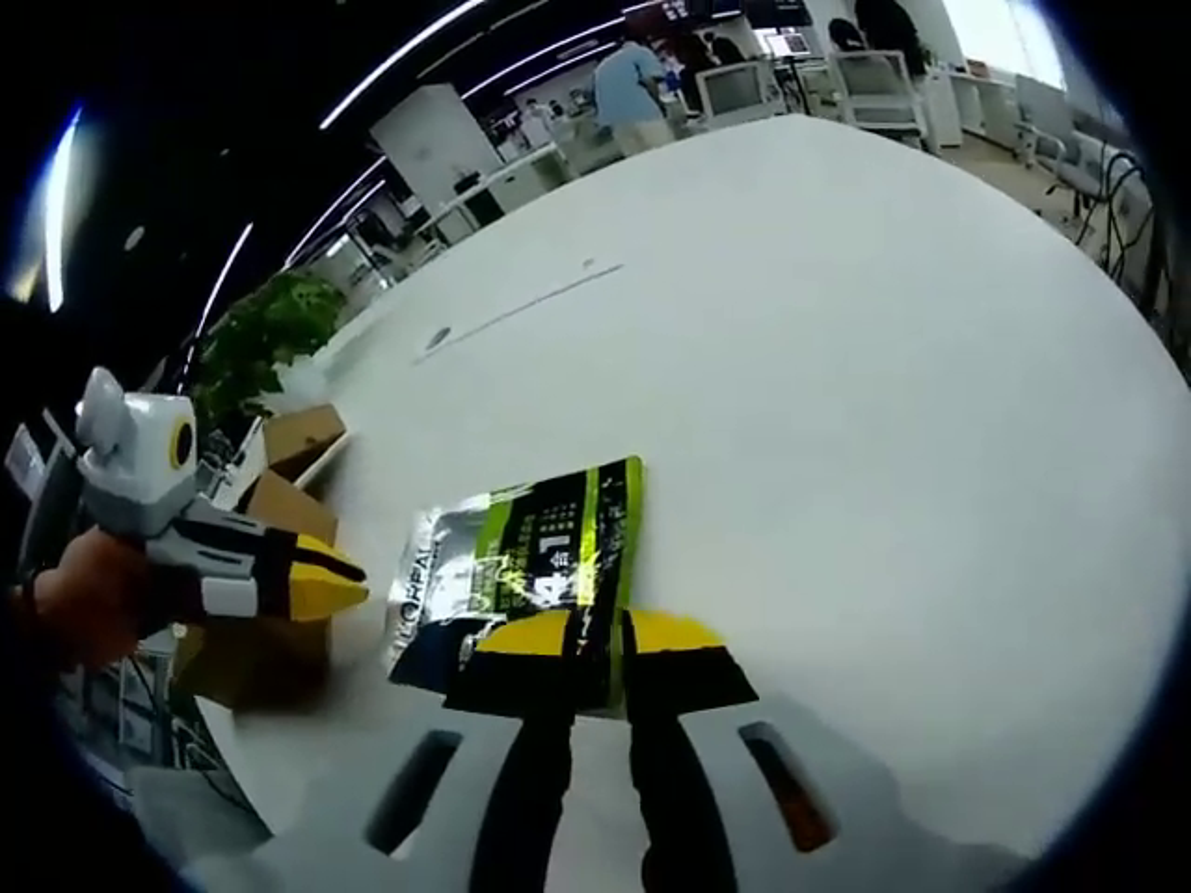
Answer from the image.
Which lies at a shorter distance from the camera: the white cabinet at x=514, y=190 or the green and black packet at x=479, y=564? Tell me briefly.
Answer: Looks like the green and black packet.
